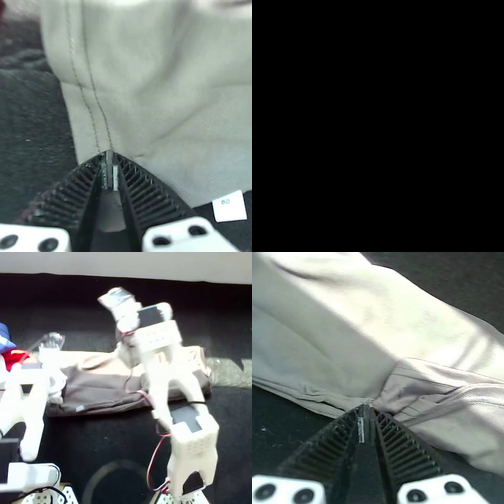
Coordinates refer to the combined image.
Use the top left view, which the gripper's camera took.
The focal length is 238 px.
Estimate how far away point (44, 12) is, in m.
0.126
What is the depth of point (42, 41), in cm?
13.0
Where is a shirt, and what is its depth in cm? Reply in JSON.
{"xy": [179, 105], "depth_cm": 14.2}
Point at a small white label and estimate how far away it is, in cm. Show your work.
Position in the image: (227, 204)
Endpoints: (213, 210), (245, 204)
Size in the image = √((245 − 213)² + (210 − 204)²) = 33 px
Physical size ≈ 2.1 cm
Depth = focal length × physical size ÷ size in the image = 238 × 2.1 ÷ 33 = 15.1 cm
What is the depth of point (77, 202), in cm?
9.8
